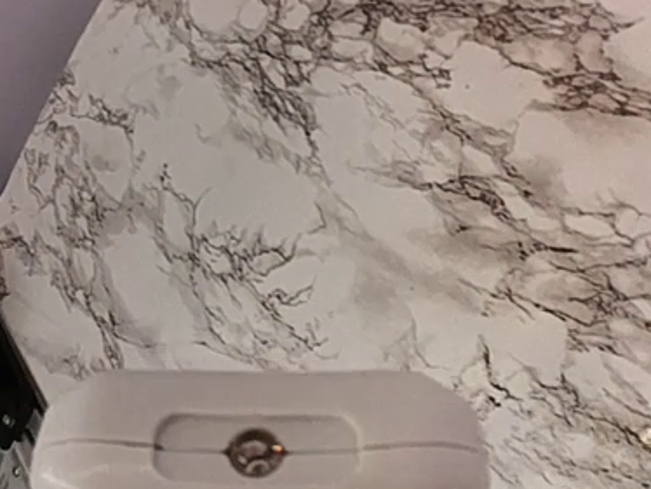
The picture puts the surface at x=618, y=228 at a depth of 0.248 m.
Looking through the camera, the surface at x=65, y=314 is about 0.467 m away.
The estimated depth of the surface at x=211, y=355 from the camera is 0.365 m.
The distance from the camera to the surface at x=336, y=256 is 0.330 m.
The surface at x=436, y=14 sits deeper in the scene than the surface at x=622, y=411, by 0.096 m.
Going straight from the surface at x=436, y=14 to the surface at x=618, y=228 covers 0.162 m.
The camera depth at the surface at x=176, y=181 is 0.421 m.
